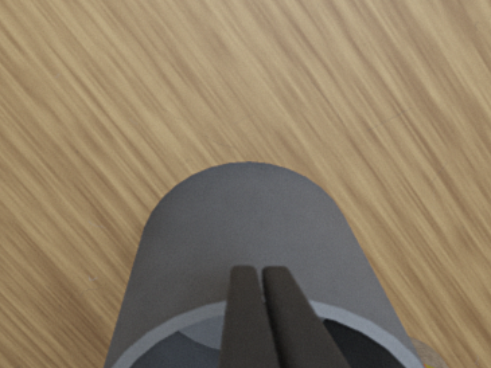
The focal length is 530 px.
The end effector reaches the spot at (476, 323) with its fingertips after moving 92mm to the right, 73mm down and 82mm forward.
The camera's distance to the mug near (257, 234) comes out to 130mm.
Centering the claw on the spot at (217, 100) means moving it 7mm to the left and 14mm up.
Along where the gripper points, the separation between its tips and the spot at (217, 100) is 84mm.
